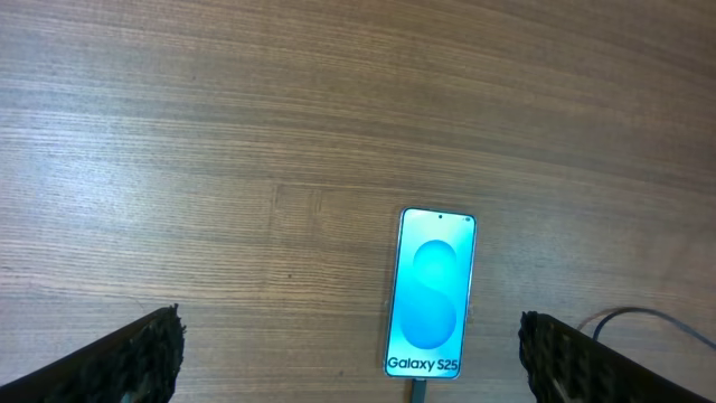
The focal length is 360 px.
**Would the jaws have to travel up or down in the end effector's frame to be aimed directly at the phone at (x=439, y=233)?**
down

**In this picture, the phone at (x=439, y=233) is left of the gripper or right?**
right

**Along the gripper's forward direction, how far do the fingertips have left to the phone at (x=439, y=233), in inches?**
8.0 in

